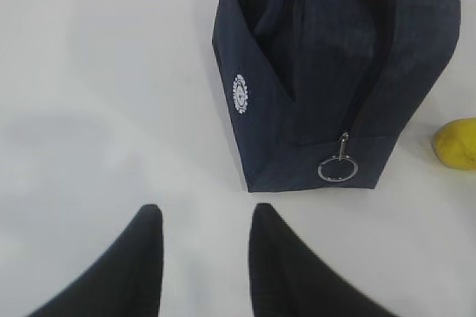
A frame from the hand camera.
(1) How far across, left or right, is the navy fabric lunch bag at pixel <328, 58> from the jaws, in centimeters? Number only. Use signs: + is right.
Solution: 7.7
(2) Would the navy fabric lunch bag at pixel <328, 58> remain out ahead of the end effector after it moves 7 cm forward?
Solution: yes
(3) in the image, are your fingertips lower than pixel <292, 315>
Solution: no
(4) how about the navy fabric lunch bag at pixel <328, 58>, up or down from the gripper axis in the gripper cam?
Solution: up
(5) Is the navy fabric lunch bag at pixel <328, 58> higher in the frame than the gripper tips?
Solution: yes
